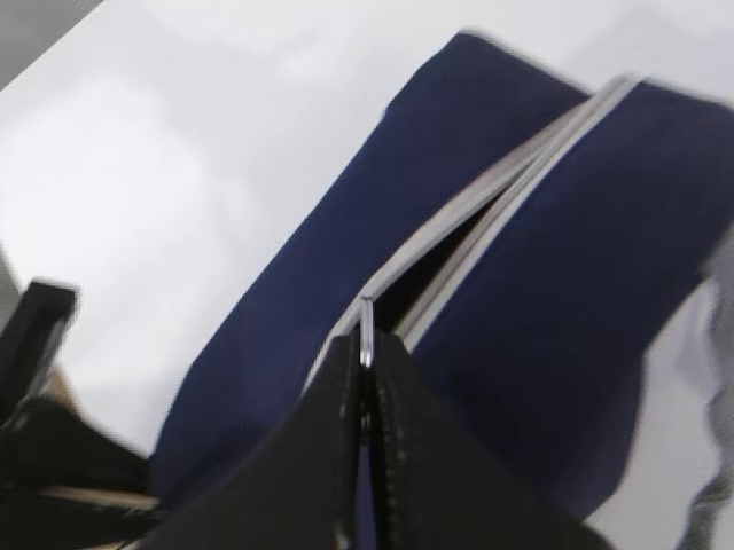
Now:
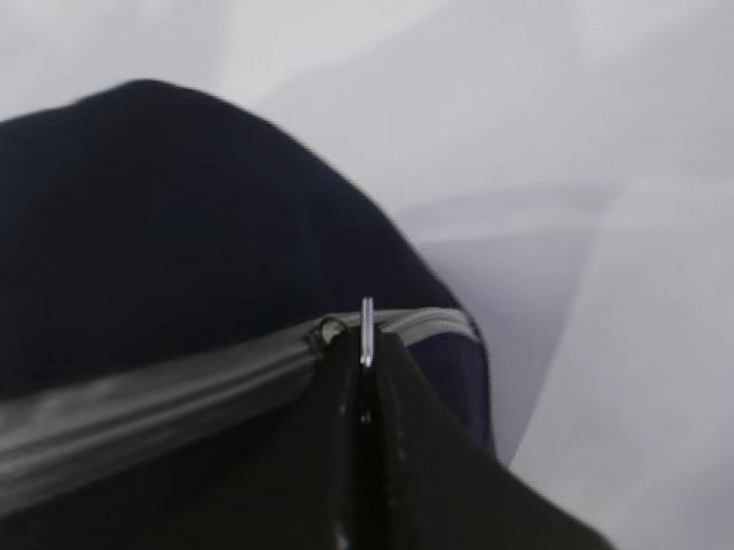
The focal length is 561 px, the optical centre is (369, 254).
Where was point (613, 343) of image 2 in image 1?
out of view
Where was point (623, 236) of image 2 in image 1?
out of view
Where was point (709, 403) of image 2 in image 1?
out of view
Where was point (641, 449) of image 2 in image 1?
out of view
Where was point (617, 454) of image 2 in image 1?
out of view
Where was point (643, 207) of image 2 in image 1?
out of view
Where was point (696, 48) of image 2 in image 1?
out of view
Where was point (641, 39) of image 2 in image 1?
out of view
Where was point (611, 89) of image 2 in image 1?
out of view
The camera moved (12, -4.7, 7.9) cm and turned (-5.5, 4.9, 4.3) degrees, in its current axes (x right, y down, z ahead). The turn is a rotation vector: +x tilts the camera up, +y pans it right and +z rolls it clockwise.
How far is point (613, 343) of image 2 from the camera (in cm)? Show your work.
Same point in image 1: out of view, so can't triangulate
Estimated depth ≈ 27.3 cm
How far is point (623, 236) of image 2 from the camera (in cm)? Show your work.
Same point in image 1: out of view, so can't triangulate
Estimated depth ≈ 28.2 cm
